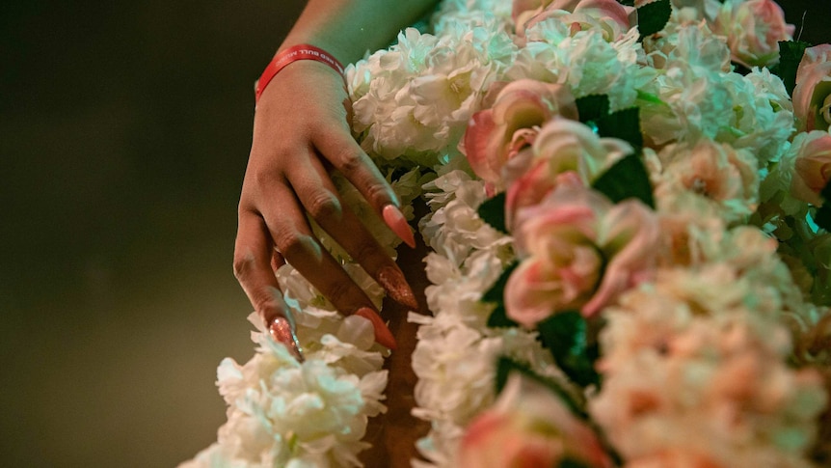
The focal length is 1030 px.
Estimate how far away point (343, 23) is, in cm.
74.8
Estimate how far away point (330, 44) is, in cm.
72.8
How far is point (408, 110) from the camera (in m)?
0.596
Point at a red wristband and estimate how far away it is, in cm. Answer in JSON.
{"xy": [294, 57], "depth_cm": 70.8}
